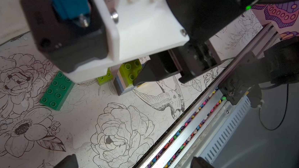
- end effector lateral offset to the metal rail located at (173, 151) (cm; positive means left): -9
